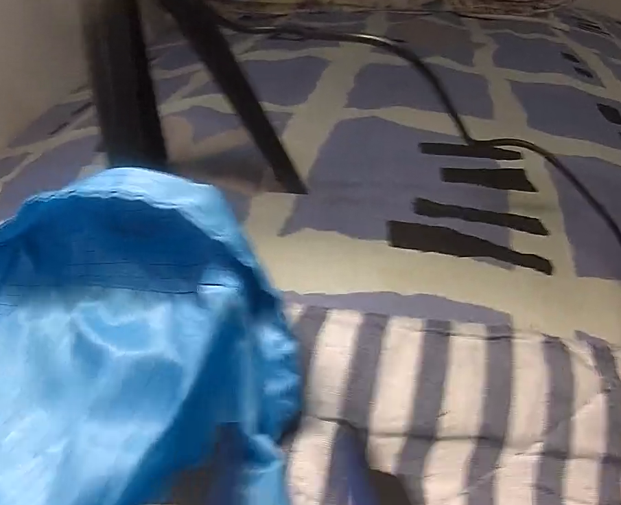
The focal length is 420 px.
[request] Report the depth value at the spot at pixel (x=14, y=165). [cm] Return JSON.
[reply] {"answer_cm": 38}
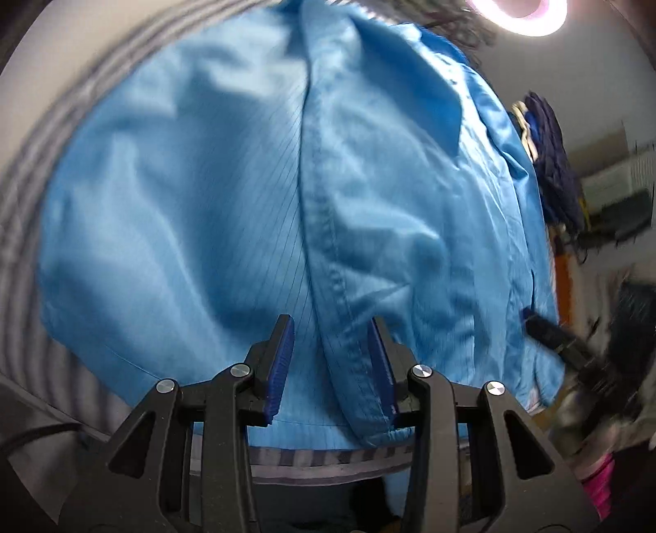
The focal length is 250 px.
[request] Report the depth value at the spot at pixel (x=527, y=195). [cm] Return JSON.
[reply] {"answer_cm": 39}
